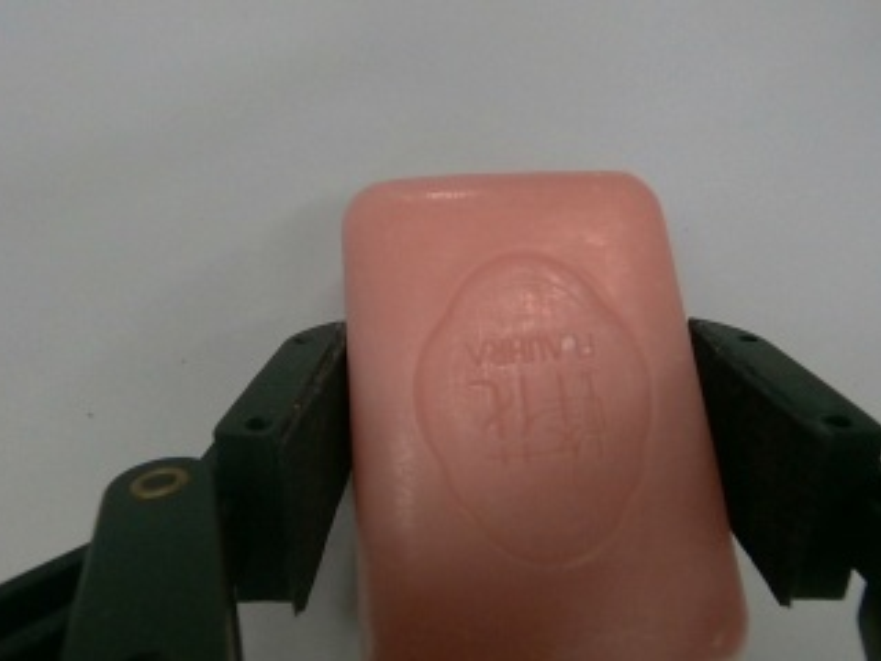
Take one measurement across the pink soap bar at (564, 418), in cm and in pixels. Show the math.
Real size ≈ 4.7 cm
Endpoints: (355, 429), (704, 411)
Size in the image = √((704 − 355)² + (429 − 411)²) = 349 px
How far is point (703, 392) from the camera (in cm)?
8.7
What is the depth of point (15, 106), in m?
0.125
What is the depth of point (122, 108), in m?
0.126
